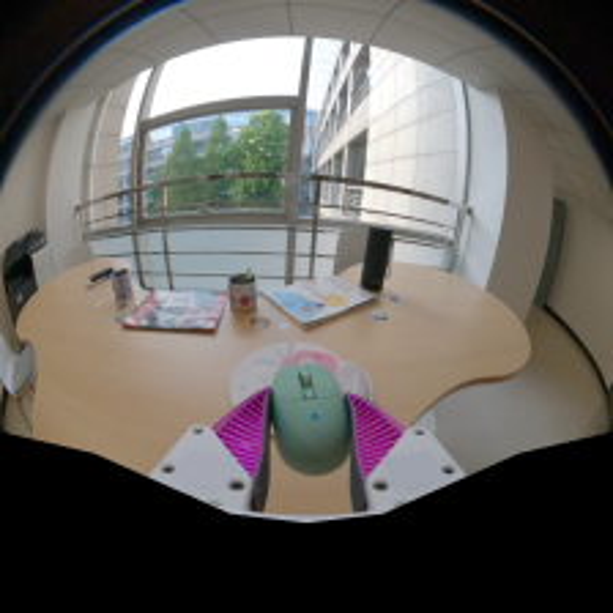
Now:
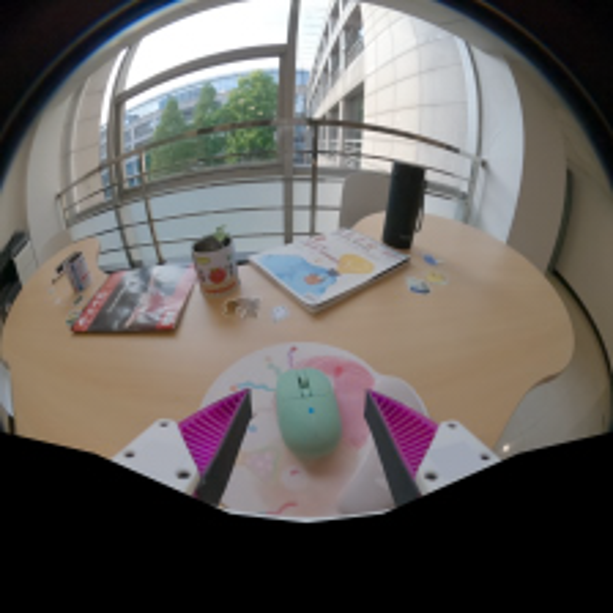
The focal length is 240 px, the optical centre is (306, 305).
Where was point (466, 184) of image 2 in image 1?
[452, 233]
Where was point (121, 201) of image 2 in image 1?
[139, 228]
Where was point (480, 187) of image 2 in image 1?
[465, 233]
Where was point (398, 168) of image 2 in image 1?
[371, 231]
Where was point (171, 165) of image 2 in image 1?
[188, 203]
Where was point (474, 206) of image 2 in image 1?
[460, 252]
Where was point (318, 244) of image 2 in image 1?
[312, 286]
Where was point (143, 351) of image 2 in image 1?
[191, 342]
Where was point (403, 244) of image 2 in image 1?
[375, 288]
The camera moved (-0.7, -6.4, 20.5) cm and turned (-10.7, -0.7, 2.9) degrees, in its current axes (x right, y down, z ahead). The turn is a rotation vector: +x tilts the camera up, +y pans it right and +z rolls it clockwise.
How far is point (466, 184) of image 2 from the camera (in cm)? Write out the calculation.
Same point in image 1: (452, 233)
Lens distortion: too large to triangulate
Depth ~ 150.0 cm
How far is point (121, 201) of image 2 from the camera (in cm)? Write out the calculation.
Same point in image 1: (139, 228)
Lens distortion: too large to triangulate
Depth ~ 143.7 cm
